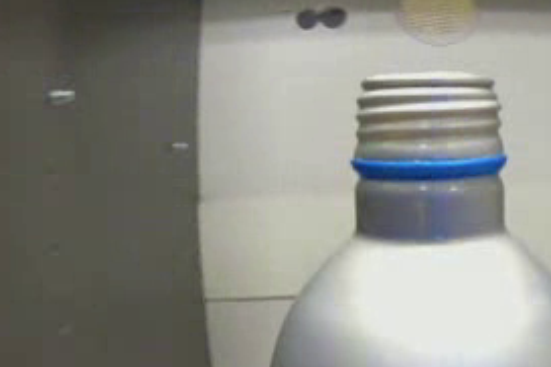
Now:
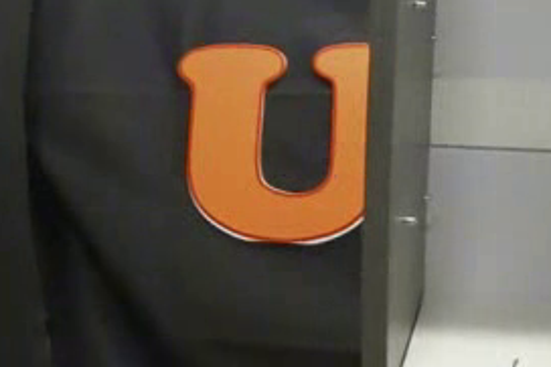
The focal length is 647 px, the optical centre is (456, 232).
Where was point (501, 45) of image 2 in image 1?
[292, 141]
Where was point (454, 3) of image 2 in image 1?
[226, 85]
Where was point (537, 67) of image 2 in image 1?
[347, 168]
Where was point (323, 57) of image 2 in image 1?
hidden
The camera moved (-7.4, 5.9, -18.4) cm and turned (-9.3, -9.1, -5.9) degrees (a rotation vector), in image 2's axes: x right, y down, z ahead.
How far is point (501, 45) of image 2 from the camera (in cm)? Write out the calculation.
Same point in image 1: (292, 141)
Lens distortion: too large to triangulate
Depth by eye ≈ 59.1 cm
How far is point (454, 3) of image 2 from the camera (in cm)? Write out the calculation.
Same point in image 1: (226, 85)
Lens distortion: too large to triangulate
Depth by eye ≈ 58.5 cm
